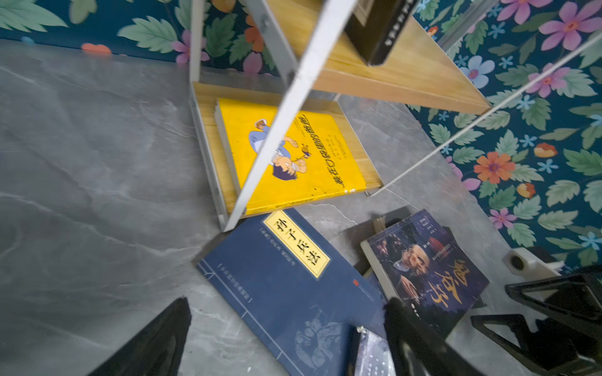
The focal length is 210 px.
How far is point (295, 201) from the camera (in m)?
0.269
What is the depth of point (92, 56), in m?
0.294
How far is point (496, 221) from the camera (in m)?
0.656
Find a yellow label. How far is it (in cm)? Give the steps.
Position in the image: (297, 243)
Endpoints: (289, 250), (306, 234)
Apparent size = √((306 - 289)² + (250 - 234)²) = 23 px
True size ≈ 2.9 cm
Depth = focal length · true size / apparent size = 210 · 2.9 / 23 = 26.5 cm
